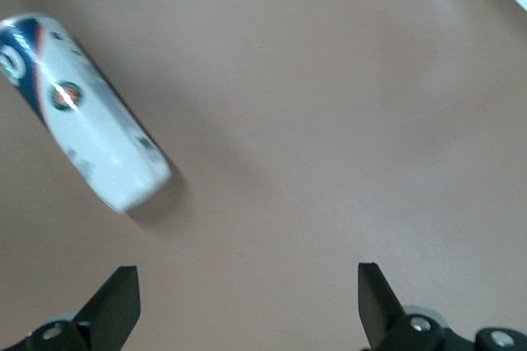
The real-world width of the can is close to 70 millimetres.
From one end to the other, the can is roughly 219 millimetres.
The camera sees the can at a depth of 351 millimetres.
